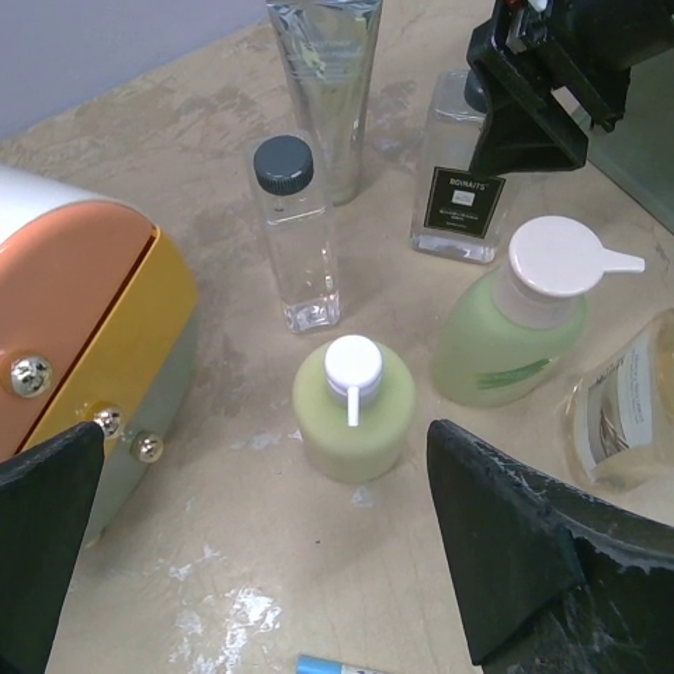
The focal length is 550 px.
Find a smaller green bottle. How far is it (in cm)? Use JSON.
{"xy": [353, 386], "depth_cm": 27.8}
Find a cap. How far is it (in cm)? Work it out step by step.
Position in the image: (281, 162)
Edges: (277, 137), (291, 194)
Apparent span = sqrt((291 - 277)^2 + (194 - 137)^2) = 59 px
Real span: about 3.7 cm
Depth = focal length * real span / apparent span = 550 * 3.7 / 59 = 34.5 cm
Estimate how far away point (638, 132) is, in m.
0.476
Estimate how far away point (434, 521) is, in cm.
40.5
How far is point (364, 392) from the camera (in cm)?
28.4
